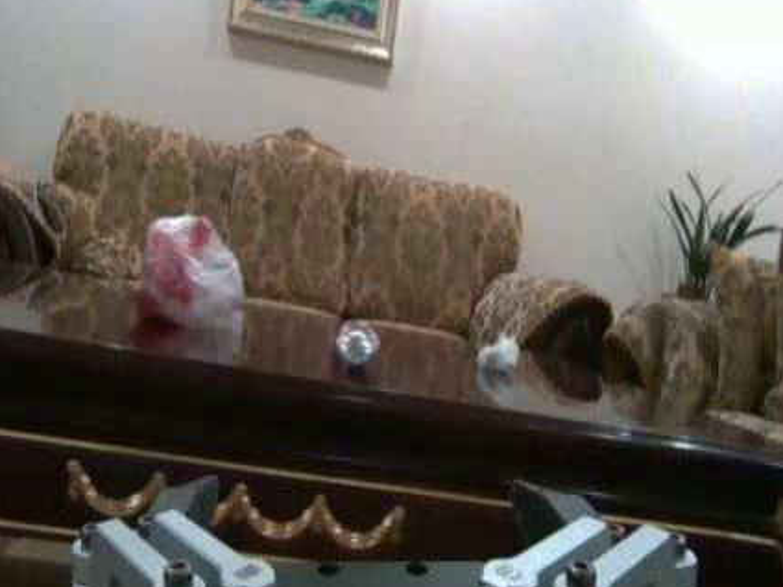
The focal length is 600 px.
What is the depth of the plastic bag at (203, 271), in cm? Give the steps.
True size ≈ 15.5 cm
Opposite edges: (143, 271), (239, 271)
Size in the image = 239 - 143 = 96 px
Depth = focal length * true size / size in the image = 600 * 15.5 / 96 = 96.9 cm
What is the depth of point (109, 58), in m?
2.834
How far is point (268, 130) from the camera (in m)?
2.913
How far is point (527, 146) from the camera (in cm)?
301.8
